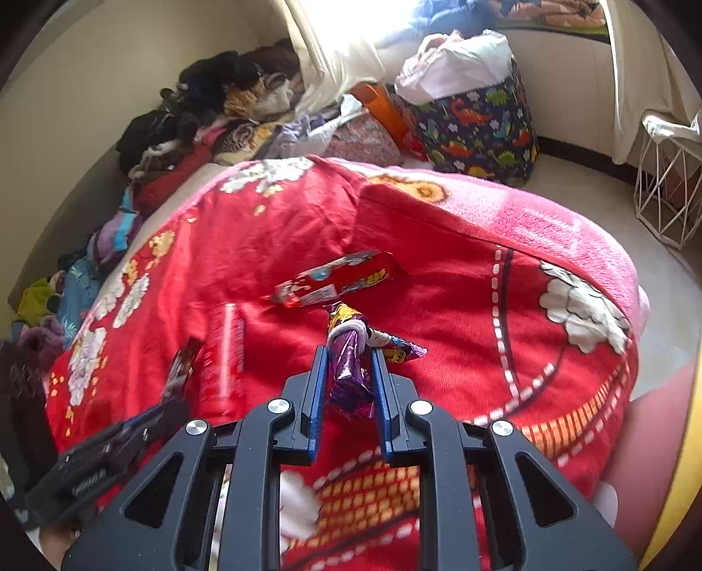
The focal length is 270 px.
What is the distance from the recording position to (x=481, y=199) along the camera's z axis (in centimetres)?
19.7

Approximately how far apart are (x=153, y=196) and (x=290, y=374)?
141.0 centimetres

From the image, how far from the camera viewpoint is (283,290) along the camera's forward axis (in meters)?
0.19

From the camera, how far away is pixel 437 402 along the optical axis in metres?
0.12

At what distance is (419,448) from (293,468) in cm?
8.8

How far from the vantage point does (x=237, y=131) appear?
1.24 metres

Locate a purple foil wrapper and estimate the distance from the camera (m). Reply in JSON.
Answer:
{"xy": [349, 369], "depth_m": 0.097}

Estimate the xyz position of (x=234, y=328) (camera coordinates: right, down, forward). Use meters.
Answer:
(-0.078, 0.027, 0.171)

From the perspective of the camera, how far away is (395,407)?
7.6 centimetres

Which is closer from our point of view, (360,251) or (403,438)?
(403,438)

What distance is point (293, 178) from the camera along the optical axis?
0.32m

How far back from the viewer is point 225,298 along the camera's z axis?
0.730 ft

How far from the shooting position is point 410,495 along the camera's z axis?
9.2cm

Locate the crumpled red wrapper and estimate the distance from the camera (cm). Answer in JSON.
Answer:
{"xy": [338, 281], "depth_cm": 17.9}

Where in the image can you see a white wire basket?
(667, 193)

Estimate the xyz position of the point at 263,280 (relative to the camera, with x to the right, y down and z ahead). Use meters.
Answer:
(-0.073, -0.007, 0.222)

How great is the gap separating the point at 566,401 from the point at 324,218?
0.21 m

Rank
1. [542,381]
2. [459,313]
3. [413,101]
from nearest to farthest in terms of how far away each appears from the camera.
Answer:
[542,381] < [459,313] < [413,101]

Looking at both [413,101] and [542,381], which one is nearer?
[542,381]
